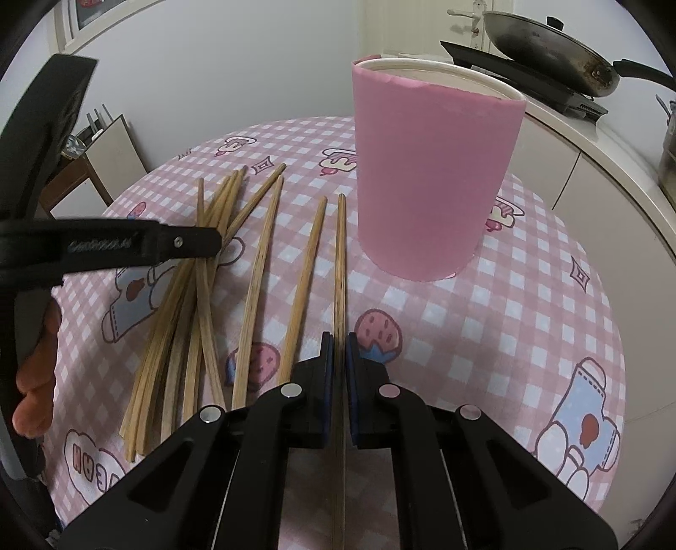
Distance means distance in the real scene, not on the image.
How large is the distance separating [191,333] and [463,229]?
162 millimetres

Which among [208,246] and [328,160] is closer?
[208,246]

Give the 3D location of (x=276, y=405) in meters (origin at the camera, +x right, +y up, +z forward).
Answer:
(-0.018, -0.039, 0.071)

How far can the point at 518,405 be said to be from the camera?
0.100m

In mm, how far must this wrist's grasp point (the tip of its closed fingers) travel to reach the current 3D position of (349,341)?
19

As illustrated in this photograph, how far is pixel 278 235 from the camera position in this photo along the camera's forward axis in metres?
0.178

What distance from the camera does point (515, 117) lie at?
0.225ft

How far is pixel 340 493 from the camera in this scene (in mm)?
86

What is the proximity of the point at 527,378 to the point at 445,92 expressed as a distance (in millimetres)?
141

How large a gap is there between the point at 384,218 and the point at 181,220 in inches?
7.06

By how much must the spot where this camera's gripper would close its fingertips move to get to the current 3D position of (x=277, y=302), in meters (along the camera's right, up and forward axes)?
(-0.035, 0.022, 0.018)

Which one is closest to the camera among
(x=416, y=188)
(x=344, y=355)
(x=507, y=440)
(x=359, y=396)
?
(x=507, y=440)

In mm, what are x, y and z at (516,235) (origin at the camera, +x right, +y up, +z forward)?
(139, 31, 167)

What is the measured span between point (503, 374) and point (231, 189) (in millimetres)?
241

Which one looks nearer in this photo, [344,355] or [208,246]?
[344,355]

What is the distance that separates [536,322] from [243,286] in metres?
0.185

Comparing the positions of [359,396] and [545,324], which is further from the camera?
[545,324]

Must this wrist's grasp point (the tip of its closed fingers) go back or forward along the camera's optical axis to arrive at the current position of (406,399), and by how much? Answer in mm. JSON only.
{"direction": "back", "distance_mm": 55}

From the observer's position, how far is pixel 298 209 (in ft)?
0.631

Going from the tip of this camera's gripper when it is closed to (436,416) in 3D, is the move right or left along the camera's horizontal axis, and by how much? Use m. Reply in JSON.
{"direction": "right", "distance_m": 0.031}

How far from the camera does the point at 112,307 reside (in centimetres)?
15.1

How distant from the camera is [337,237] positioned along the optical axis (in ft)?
0.562

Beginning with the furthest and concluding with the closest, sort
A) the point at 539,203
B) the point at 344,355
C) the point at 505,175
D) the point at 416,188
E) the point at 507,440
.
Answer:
1. the point at 505,175
2. the point at 539,203
3. the point at 344,355
4. the point at 416,188
5. the point at 507,440

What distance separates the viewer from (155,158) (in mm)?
1119

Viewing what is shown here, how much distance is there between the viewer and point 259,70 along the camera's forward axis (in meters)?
1.035

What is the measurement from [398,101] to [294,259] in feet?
0.372

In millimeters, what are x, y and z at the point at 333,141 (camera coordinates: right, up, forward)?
(-4, 146, 257)
